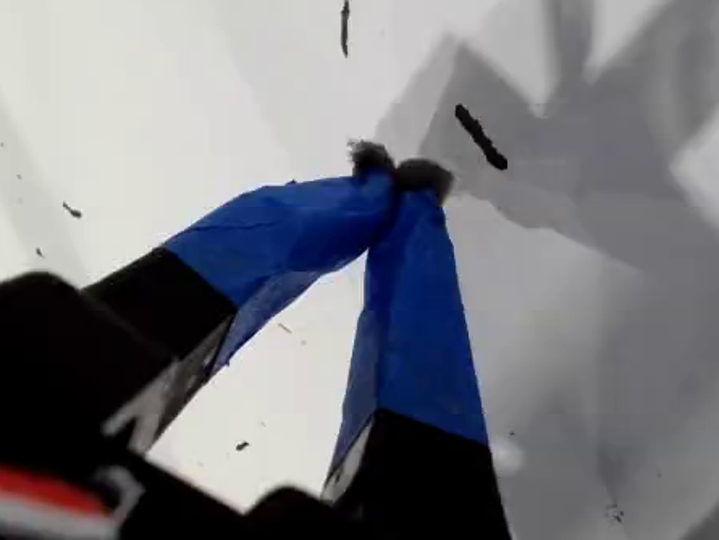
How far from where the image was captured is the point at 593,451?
0.16 metres

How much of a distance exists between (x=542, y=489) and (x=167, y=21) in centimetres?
15.3

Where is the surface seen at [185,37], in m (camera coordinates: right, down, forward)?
(-0.046, -0.062, 0.213)

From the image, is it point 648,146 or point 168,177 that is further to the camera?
point 168,177

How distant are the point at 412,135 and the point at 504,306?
0.04m

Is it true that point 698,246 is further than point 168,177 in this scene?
No

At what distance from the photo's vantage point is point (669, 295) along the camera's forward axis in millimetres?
140

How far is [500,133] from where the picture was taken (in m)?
0.15

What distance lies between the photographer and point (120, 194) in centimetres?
26.0

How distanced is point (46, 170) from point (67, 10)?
0.07 metres

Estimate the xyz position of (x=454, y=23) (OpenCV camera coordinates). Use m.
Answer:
(0.019, -0.048, 0.154)

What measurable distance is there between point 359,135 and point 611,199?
61mm

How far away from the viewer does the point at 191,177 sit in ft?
0.75

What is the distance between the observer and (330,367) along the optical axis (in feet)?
0.69

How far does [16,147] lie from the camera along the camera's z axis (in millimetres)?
304

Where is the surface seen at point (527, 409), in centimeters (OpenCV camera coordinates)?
(3.6, 3.0, 17.0)

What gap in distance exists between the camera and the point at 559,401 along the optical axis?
0.16m

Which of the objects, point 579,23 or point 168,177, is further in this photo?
point 168,177

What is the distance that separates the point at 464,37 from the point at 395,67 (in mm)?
19

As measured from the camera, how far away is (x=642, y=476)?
6.13 inches
